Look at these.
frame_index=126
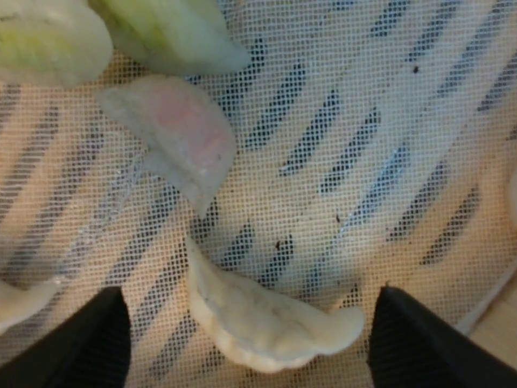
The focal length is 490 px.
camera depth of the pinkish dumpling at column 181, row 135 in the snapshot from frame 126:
0.131 meters
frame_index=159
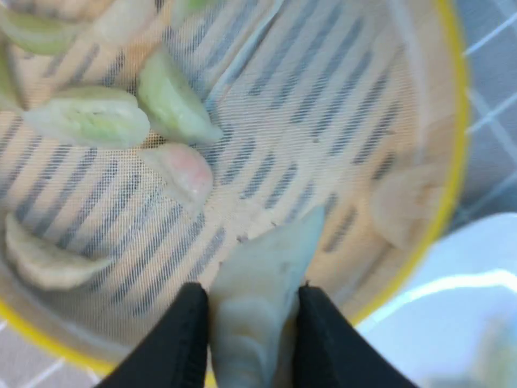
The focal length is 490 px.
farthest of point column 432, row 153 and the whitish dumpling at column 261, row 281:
point column 432, row 153
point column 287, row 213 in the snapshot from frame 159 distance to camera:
0.261 meters
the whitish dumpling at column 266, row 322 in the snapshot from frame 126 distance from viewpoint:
0.138 meters
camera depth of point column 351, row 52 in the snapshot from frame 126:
0.144 meters
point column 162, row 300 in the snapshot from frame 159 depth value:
0.256 meters
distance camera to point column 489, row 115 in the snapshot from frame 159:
0.306 meters
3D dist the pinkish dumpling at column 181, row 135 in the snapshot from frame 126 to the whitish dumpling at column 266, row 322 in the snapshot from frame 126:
0.058 meters
